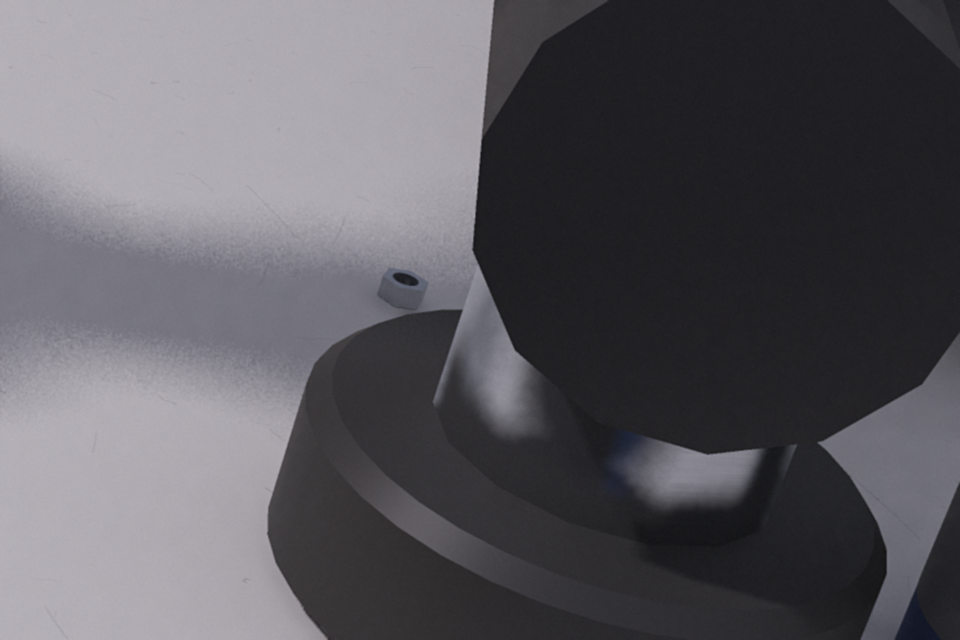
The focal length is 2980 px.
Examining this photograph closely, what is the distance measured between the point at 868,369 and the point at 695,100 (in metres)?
0.06

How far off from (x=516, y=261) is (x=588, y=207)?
0.01 meters

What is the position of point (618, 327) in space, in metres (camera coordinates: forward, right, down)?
(0.491, 0.023, 0.001)

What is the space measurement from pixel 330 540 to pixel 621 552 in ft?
0.17

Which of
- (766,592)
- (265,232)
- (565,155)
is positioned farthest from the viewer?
(265,232)

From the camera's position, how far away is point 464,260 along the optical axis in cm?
70.1

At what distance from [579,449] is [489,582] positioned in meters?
0.03

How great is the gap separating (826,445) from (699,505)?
0.491 feet

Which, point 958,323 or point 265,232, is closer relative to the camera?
point 958,323

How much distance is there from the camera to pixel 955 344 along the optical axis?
0.74 metres

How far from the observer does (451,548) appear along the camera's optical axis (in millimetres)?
508

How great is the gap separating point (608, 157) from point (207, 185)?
233 millimetres

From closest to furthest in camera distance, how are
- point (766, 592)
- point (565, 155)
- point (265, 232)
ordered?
point (565, 155)
point (766, 592)
point (265, 232)

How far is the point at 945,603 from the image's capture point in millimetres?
569

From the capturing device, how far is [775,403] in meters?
0.50

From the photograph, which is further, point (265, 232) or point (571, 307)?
point (265, 232)

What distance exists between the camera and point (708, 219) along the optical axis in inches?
19.00

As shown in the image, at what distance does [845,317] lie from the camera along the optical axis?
48.9 cm

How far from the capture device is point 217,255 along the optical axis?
0.66 metres

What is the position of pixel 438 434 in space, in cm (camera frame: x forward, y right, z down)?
(53.8, -0.7, 2.1)

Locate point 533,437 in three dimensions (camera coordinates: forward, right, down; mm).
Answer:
(521, 9, 21)

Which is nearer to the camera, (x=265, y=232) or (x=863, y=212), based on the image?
(x=863, y=212)

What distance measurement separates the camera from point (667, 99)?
0.47m
